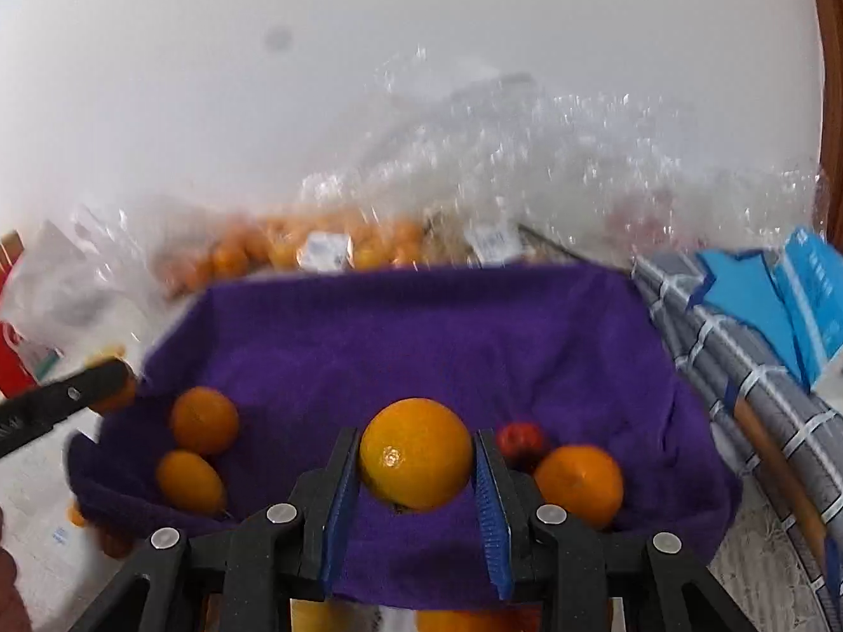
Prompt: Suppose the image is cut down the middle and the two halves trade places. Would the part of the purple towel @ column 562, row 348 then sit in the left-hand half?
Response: yes

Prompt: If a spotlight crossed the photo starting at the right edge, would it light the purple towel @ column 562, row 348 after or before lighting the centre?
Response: before

